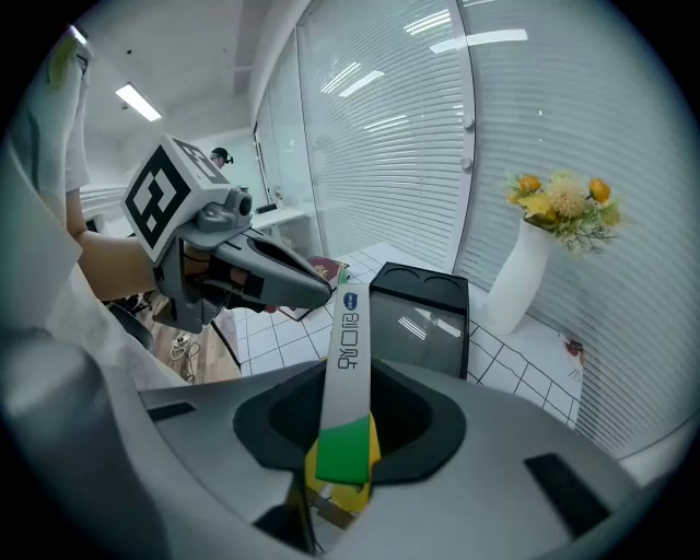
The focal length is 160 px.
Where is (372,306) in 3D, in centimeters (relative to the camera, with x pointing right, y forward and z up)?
(4.0, 31.8, -5.4)

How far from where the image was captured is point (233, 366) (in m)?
1.048

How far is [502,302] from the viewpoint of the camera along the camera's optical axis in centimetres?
26.9

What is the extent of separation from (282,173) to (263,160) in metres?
1.468

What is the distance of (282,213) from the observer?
5.149 ft

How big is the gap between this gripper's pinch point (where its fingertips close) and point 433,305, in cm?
25.2

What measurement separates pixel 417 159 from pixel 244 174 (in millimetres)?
3756

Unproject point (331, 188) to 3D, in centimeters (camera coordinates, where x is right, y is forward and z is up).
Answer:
(-12.7, 96.5, 57.4)

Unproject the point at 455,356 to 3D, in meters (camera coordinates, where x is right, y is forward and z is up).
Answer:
(0.157, 0.214, -0.117)

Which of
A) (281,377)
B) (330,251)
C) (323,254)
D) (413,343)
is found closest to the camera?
(281,377)

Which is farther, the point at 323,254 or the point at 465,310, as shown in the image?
the point at 323,254

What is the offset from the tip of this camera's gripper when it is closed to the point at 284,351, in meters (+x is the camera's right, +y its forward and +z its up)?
(-0.131, 0.203, -0.096)

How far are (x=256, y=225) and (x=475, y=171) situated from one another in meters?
1.563

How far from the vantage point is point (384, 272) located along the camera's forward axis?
1.271 feet

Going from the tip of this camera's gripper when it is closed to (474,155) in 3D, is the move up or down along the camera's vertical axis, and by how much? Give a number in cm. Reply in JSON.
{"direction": "up", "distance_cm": 37.0}

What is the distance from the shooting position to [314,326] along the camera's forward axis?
364mm

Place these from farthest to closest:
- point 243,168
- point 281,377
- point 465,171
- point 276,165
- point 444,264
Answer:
point 243,168
point 276,165
point 444,264
point 465,171
point 281,377

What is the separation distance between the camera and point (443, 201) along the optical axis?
454mm

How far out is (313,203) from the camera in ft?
4.125

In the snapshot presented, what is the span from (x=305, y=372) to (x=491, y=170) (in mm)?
547

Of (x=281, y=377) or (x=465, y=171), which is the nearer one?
(x=281, y=377)

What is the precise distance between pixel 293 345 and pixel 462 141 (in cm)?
66.3

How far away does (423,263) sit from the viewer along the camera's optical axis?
57.2 cm

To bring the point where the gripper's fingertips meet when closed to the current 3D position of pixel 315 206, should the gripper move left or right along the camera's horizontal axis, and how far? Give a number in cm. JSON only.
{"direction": "left", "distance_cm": 28.6}

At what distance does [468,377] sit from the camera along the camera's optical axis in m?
0.231
